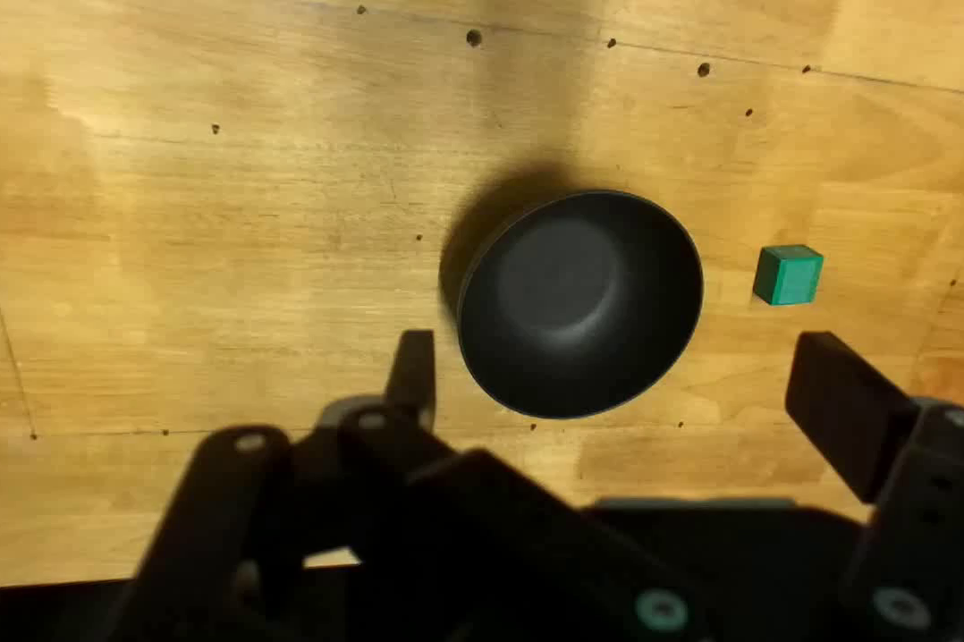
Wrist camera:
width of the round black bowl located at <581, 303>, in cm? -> 16.7
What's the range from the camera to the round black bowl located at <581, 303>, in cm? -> 48.5
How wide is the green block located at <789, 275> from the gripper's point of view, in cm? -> 4.6
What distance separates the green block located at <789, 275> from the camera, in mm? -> 487
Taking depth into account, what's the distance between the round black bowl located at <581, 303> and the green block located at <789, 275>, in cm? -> 15.5
